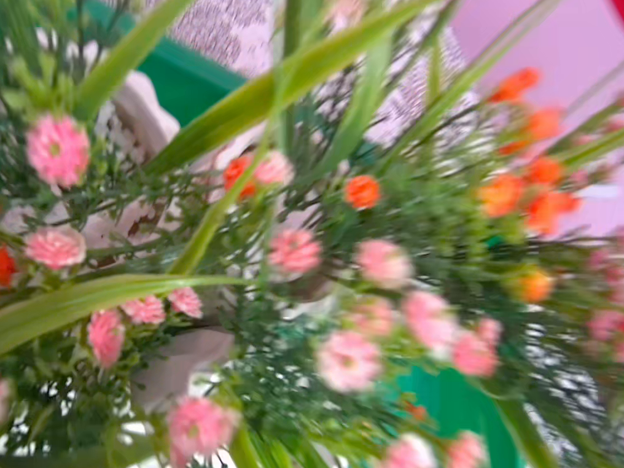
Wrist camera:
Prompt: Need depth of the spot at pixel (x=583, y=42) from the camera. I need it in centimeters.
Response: Looks like 42.4 cm.

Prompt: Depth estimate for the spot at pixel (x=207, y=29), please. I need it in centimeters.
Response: Approximately 26.5 cm.

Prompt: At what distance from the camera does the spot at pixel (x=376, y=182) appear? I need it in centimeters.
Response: Roughly 12.5 cm from the viewpoint.

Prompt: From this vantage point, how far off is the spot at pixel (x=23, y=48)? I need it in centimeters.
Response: 7.7 cm.

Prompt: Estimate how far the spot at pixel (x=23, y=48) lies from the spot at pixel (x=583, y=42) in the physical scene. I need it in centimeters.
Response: Just about 45.9 cm.

